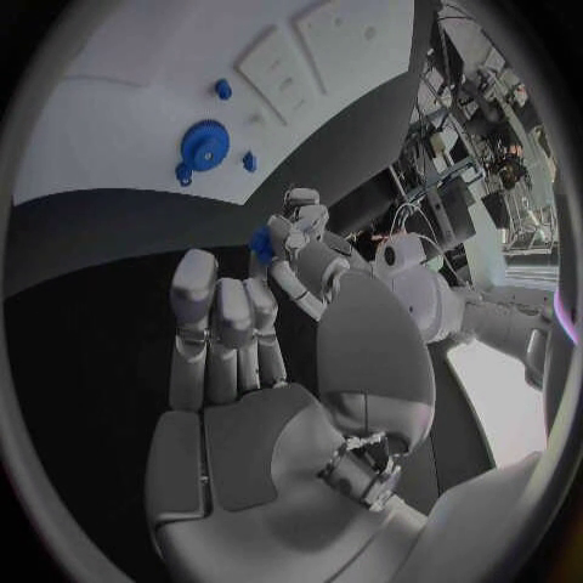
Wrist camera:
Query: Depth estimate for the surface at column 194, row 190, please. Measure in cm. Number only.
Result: 21.2
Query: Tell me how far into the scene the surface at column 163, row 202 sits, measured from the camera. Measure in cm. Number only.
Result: 19.1
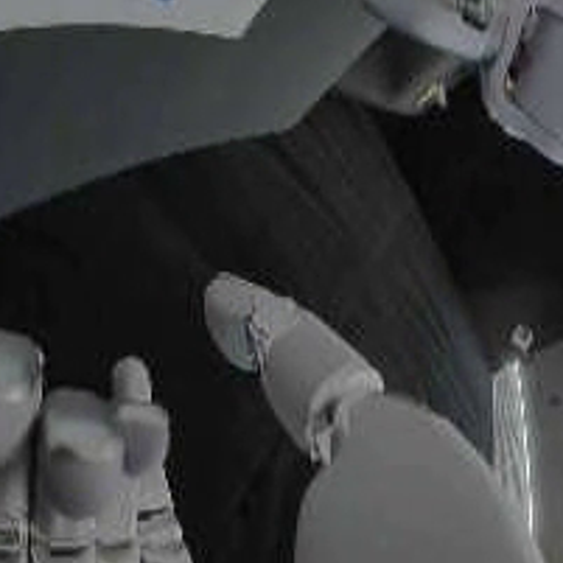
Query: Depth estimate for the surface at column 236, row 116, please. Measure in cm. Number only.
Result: 57.2
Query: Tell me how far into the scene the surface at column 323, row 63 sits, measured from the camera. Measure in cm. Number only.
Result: 65.4
